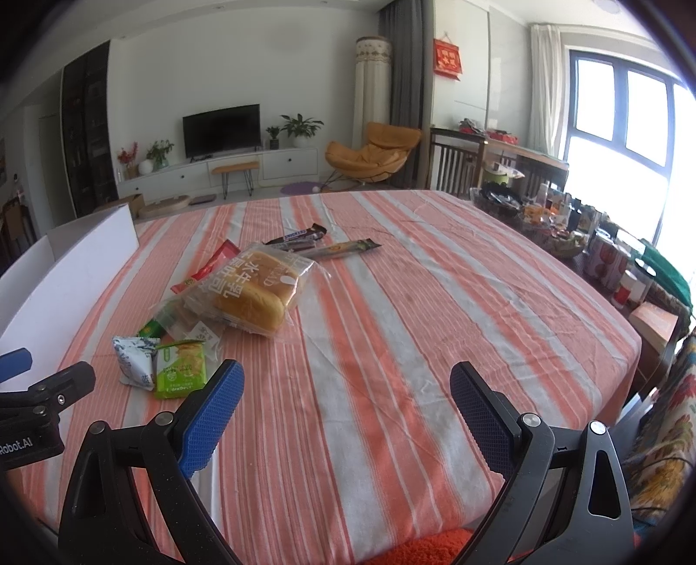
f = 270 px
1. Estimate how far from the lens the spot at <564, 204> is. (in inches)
approx. 26.7 in
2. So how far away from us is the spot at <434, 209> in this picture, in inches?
approx. 24.4 in
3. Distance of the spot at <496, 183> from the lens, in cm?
approx. 83.8 cm
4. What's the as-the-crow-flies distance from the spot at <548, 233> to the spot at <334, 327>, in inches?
approx. 26.6 in
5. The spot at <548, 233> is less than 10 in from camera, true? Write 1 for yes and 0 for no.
0
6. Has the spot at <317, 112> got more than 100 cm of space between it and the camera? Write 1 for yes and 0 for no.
1
